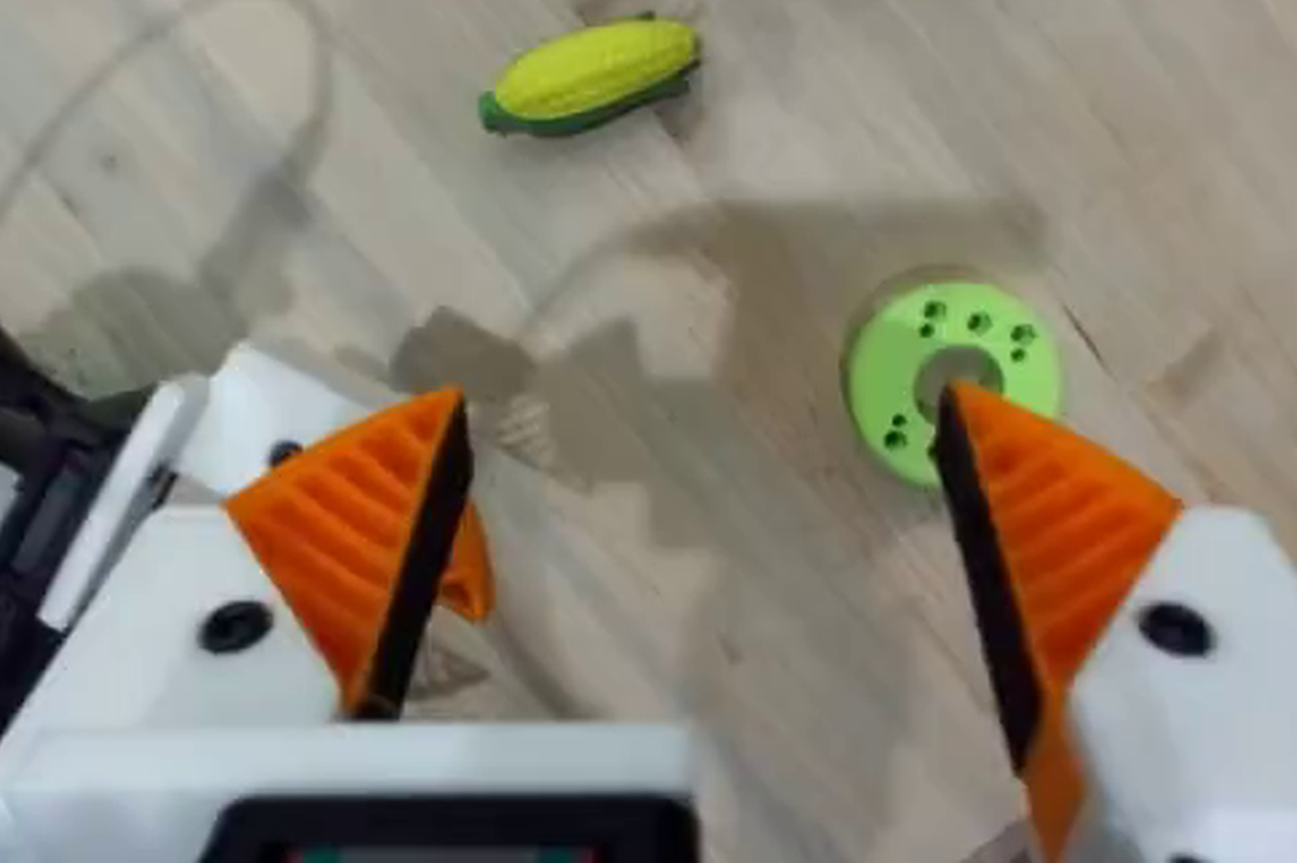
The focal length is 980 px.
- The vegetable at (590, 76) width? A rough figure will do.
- 4 cm.
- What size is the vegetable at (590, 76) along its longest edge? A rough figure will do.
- 9 cm.
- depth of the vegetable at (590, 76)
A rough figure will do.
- 39 cm.
